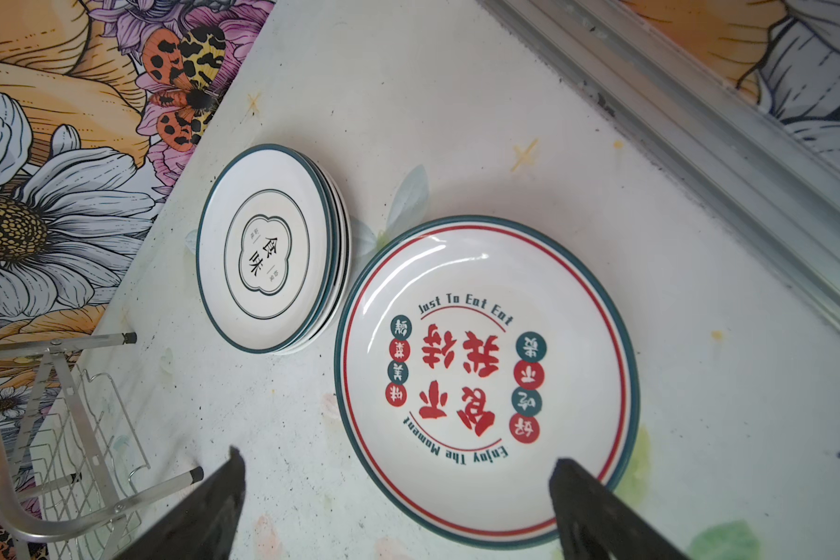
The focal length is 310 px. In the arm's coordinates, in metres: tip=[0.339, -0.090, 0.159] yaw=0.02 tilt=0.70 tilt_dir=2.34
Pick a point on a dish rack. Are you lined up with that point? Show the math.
Dish rack: at (87, 519)
Spot straight below the gripper: (495, 381)
Offset right in the picture ~ -0.360 m
Offset up in the picture ~ -0.142 m
Picture right, in the arm's axes = (cos(yaw), sin(yaw)) = (cos(0.02), sin(0.02)) = (1.000, 0.020)
Picture up, in the arm's axes = (-sin(yaw), cos(yaw)) = (-0.020, 1.000)
Move = offset right * picture right + offset up * picture up = -0.360 * (1.000, 0.020) + (-0.142) * (-0.020, 1.000) = (-0.357, -0.149) m
Goal = tip + move = (0.339, -0.090) + (-0.357, -0.149) = (-0.018, -0.239) m
Length of the move = sqrt((-0.357)**2 + (-0.149)**2) = 0.387 m
Lined up (within 0.02 m)? 0.387 >= 0.02, so no
